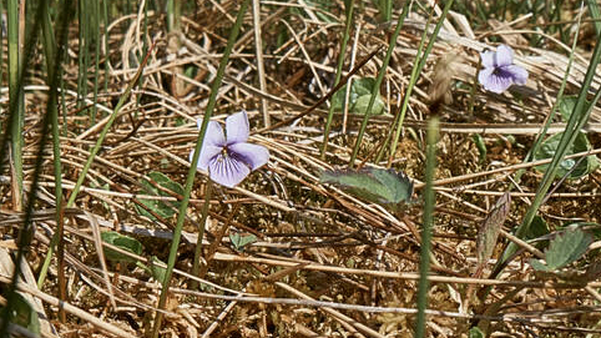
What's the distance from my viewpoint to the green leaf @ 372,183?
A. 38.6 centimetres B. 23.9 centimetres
B. 23.9 centimetres
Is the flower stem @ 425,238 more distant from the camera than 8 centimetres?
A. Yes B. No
A. Yes
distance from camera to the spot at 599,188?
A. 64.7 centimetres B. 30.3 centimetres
B. 30.3 centimetres
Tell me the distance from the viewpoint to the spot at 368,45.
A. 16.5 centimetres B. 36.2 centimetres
B. 36.2 centimetres
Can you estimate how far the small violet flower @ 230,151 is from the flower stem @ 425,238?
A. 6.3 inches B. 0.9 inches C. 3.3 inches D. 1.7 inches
C. 3.3 inches
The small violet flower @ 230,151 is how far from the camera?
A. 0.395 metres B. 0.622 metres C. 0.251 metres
C. 0.251 metres
